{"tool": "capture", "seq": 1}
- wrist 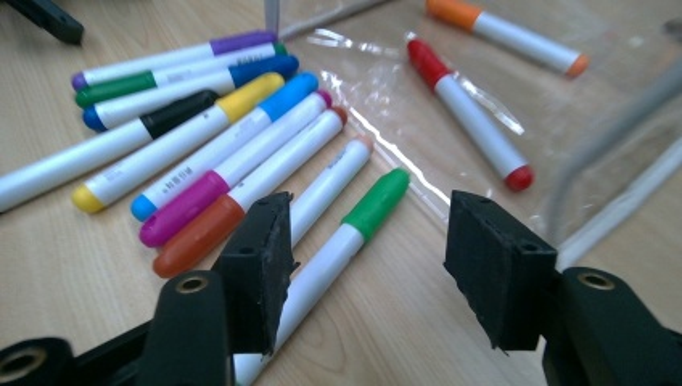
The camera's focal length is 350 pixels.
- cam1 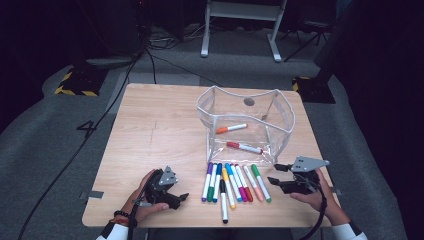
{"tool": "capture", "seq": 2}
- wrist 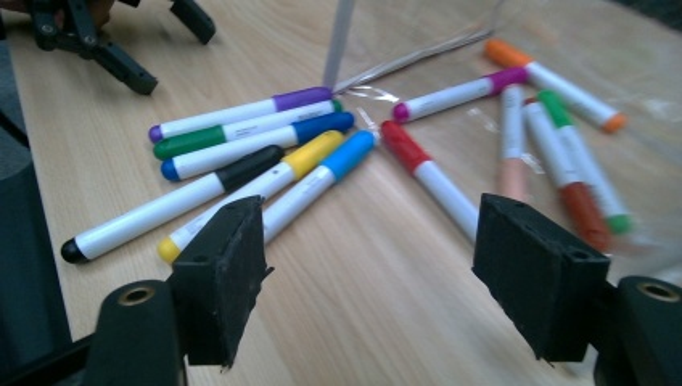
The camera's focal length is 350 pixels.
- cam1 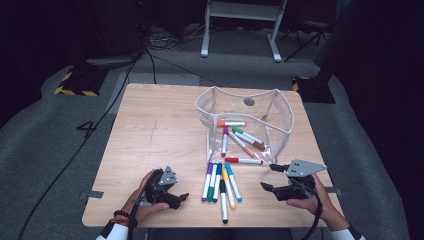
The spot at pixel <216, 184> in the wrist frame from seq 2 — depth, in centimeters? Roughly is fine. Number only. 21
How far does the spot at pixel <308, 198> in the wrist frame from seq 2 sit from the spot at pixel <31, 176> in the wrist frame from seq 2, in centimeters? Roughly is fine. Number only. 28
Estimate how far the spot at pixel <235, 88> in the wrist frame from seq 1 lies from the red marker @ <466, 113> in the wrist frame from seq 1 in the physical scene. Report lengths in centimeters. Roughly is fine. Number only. 15
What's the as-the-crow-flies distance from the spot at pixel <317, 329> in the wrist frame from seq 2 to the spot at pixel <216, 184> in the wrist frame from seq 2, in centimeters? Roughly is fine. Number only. 10
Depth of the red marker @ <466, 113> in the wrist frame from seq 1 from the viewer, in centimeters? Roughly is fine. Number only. 22
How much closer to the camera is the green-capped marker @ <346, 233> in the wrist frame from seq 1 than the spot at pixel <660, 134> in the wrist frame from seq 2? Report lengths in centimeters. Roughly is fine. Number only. 11
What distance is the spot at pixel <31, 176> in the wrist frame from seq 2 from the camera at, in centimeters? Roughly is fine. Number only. 32
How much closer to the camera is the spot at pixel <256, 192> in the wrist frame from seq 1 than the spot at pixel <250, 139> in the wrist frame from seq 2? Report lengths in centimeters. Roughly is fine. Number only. 6
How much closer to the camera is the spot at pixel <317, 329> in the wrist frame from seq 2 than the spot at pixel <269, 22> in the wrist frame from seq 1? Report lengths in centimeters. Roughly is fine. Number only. 7
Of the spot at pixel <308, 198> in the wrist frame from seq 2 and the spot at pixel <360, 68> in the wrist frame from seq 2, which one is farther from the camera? spot at pixel <360, 68> in the wrist frame from seq 2
